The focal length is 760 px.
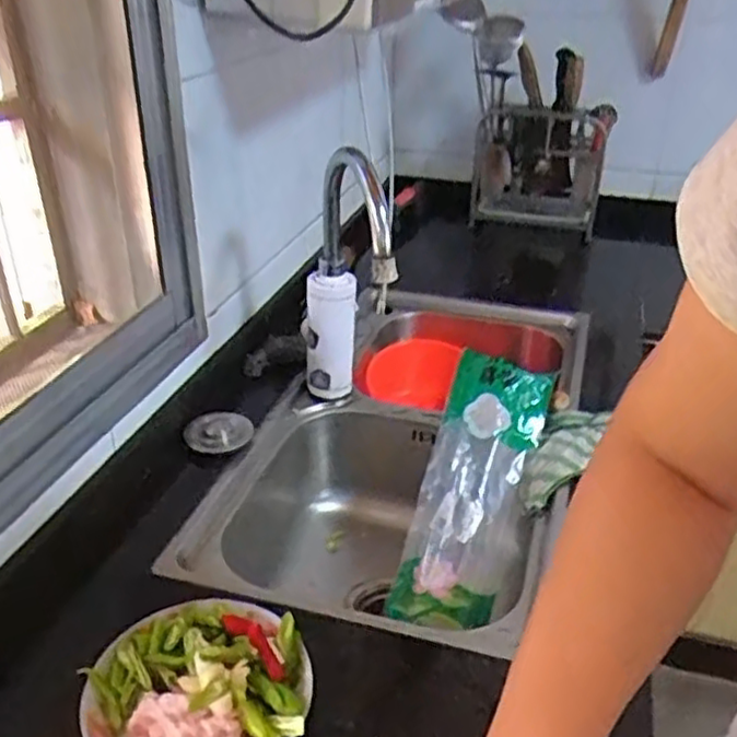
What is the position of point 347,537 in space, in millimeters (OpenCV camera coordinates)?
(-30, 237, 1065)

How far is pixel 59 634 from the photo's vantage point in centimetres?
71.3

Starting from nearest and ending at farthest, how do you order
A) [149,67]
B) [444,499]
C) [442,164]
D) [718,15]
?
[149,67]
[444,499]
[718,15]
[442,164]

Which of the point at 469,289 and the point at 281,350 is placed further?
the point at 469,289

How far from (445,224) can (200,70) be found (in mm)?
899

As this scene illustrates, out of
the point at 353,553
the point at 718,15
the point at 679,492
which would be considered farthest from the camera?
the point at 718,15

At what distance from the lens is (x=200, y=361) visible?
39.24 inches

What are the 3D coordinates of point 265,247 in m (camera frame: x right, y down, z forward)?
(-0.160, -0.187, 1.178)

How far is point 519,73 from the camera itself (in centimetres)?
149.3

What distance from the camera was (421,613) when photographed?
88.8 cm

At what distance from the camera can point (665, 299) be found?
5.466 feet

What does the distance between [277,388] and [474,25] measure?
2.751 feet

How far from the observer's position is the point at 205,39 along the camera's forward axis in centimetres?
88.9

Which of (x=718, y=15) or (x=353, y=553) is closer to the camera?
(x=353, y=553)

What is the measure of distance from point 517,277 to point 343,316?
0.725 m

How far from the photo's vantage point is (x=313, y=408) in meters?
1.041

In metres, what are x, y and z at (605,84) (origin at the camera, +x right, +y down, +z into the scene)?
(0.453, -0.543, 1.452)

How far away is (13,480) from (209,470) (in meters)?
0.270

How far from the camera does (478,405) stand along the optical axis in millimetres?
970

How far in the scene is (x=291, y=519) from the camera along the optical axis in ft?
3.534

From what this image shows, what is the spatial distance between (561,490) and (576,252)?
0.848 metres

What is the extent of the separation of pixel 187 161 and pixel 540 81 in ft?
2.806

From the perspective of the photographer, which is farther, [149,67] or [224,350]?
[224,350]
